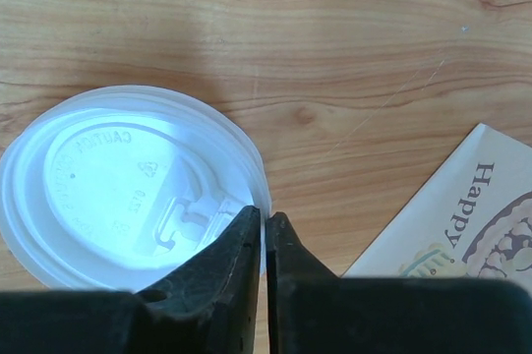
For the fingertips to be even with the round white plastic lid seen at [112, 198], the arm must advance 12 millimetres.
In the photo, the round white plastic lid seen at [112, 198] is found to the left of the gripper.
